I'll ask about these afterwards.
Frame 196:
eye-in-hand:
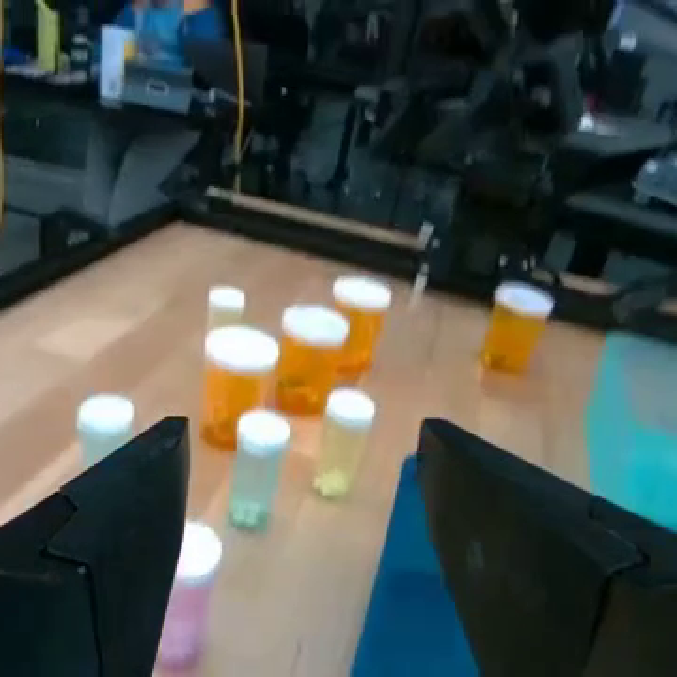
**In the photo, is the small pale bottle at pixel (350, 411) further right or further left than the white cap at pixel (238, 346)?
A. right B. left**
A

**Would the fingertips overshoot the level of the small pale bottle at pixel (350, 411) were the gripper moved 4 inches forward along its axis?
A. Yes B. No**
B

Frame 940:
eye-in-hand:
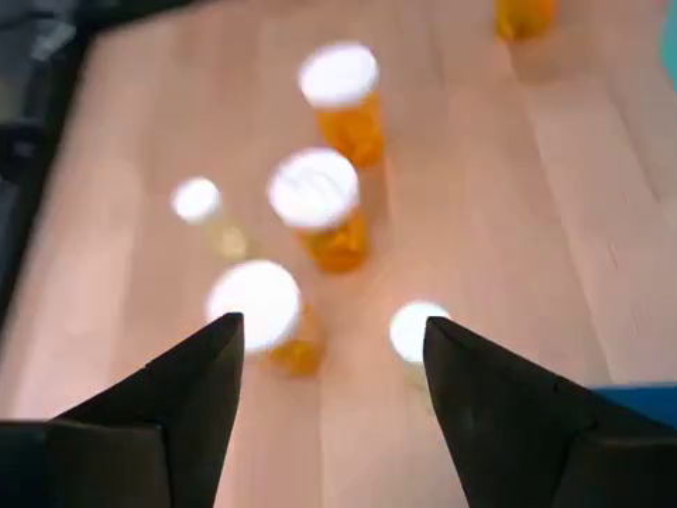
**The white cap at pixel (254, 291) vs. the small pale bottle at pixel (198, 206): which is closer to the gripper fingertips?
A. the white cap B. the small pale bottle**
A

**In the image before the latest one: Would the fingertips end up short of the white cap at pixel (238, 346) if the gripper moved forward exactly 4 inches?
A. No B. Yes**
B

